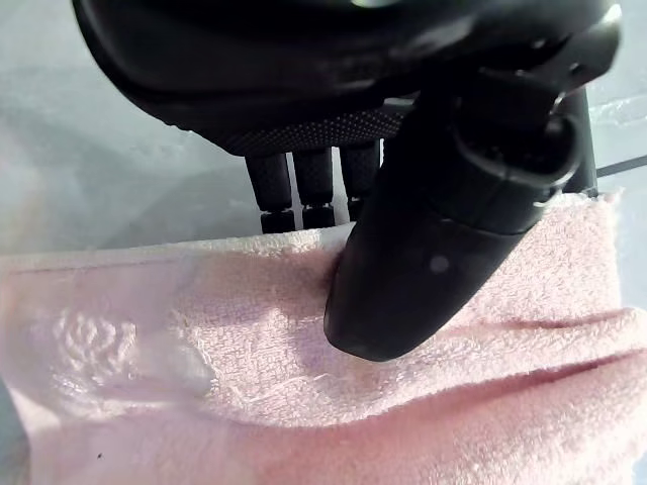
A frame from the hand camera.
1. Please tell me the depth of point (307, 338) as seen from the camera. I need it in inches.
Its depth is about 4.3in.
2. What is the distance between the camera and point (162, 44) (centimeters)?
I'd estimate 4.4cm.
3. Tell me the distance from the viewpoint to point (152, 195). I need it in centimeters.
It's about 21.7cm away.
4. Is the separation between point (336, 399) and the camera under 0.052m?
no
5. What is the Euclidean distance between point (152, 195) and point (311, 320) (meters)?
It's about 0.176m.
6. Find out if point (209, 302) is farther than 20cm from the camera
no
